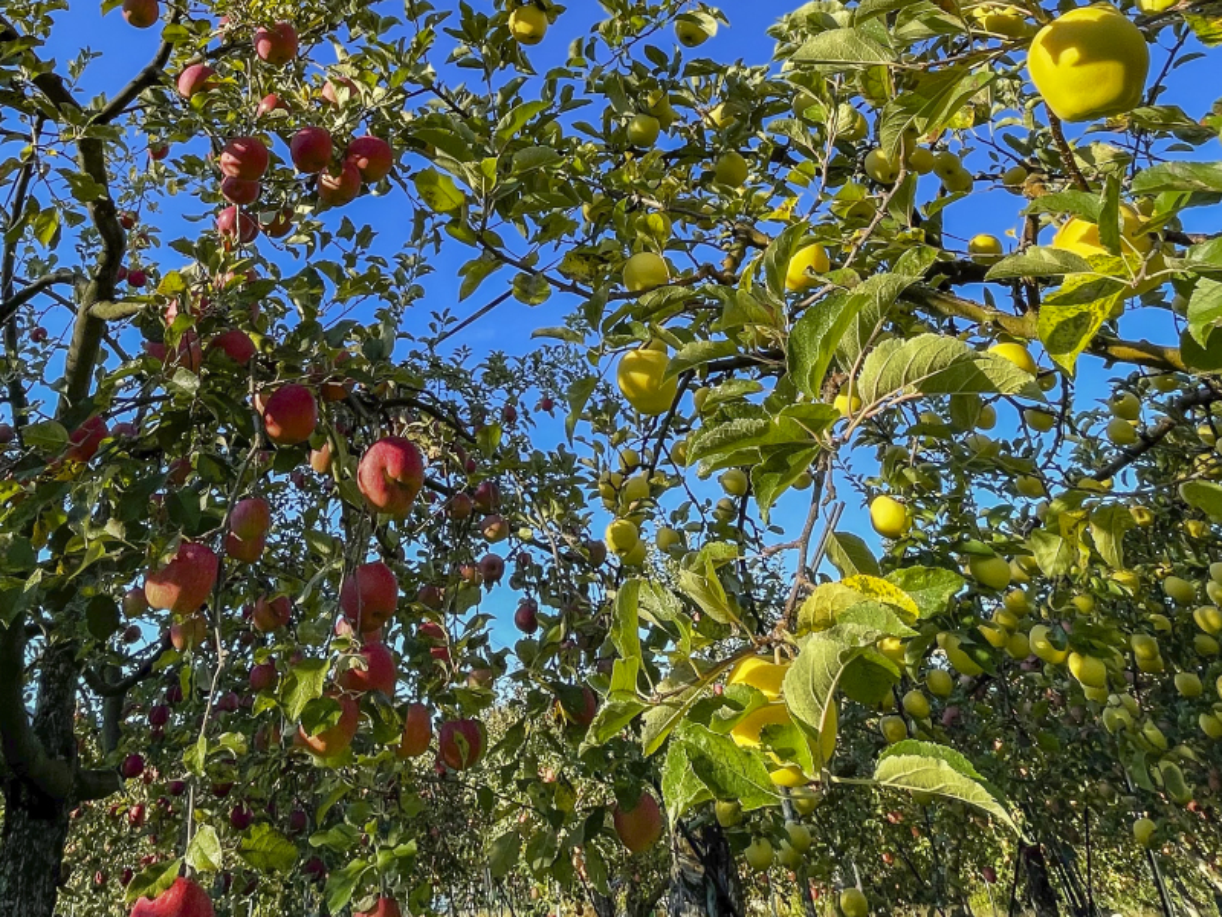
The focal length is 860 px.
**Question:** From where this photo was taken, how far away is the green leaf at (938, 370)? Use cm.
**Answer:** I'd say 46.2 cm.

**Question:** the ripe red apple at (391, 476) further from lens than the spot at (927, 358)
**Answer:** Yes.

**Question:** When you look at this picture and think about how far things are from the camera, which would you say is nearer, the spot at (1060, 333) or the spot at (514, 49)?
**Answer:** Closer: the spot at (1060, 333)

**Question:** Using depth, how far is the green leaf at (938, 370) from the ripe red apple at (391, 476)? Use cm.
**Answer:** Best guess: 53.8 cm.

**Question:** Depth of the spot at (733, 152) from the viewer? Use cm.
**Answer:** The spot at (733, 152) sits about 100.3 cm away.

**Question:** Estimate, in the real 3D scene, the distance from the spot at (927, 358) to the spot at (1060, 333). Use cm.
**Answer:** About 7.0 cm.

